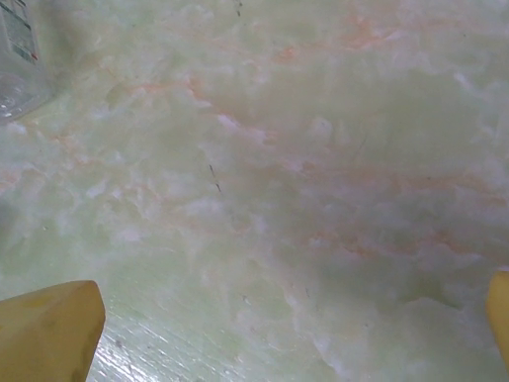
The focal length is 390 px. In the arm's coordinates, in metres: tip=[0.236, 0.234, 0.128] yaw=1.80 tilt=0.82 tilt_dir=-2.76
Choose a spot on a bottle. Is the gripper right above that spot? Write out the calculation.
Bottle: pixel (8, 75)
Spot straight below the gripper: (330, 296)
Gap right in the image: about -0.191 m
Gap up in the image: about 0.133 m
Image right, in the arm's axes = (cos(yaw), sin(yaw)) = (cos(1.80), sin(1.80)) = (-0.227, 0.974)
Image up, in the arm's axes = (-sin(yaw), cos(yaw)) = (-0.974, -0.227)
Move = gap right * image right + gap up * image up = -0.191 * (-0.227, 0.974) + 0.133 * (-0.974, -0.227) = (-0.086, -0.216) m
Goal = tip + move = (0.236, 0.234) + (-0.086, -0.216) = (0.150, 0.018) m
Distance to move = sqrt((-0.086)^2 + (-0.216)^2) = 0.232 m
Lined up (within 0.02 m)? 0.232 >= 0.02, so no
